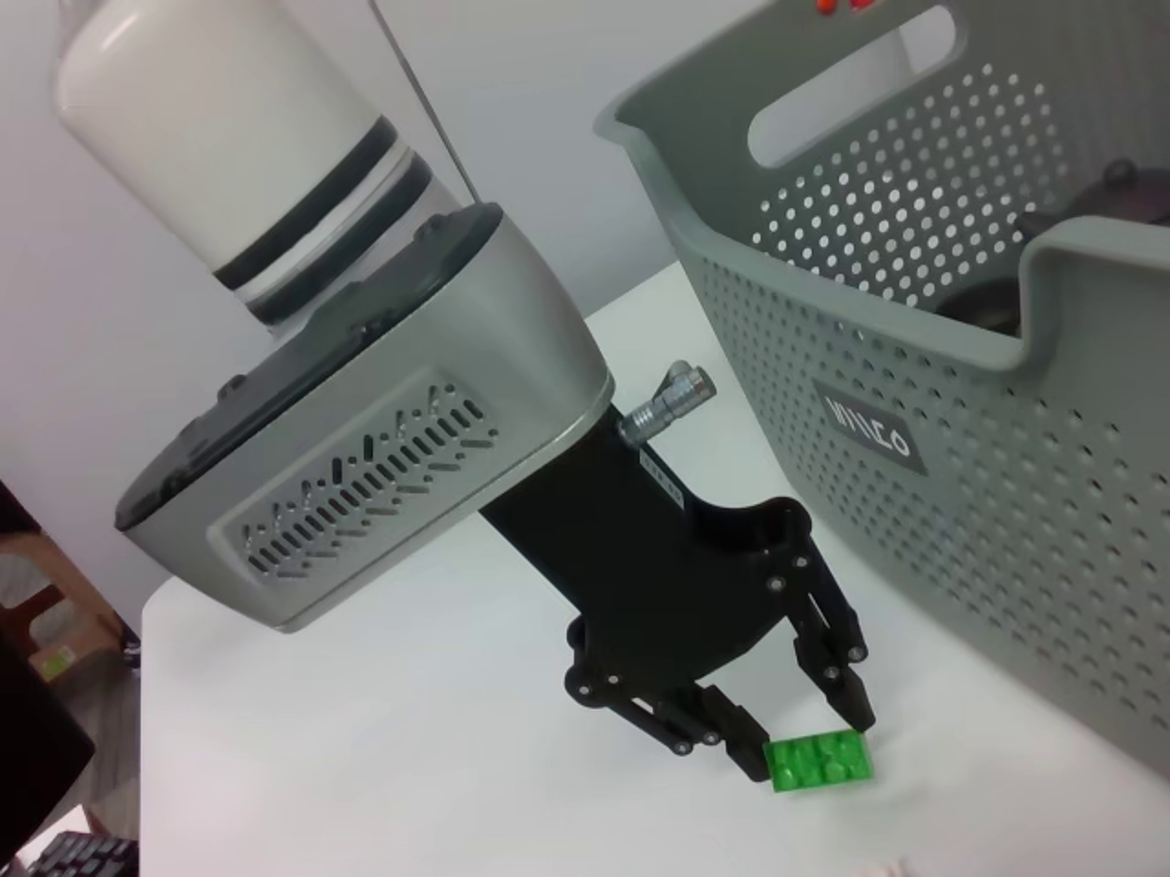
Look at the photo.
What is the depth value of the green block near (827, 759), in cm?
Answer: 37.0 centimetres
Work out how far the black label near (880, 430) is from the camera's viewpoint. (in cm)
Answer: 34.5 centimetres
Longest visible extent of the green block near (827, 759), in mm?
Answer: 32 millimetres
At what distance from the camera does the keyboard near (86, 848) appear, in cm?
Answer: 88.7 centimetres
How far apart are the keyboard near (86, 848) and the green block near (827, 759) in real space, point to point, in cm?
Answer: 73.8 centimetres
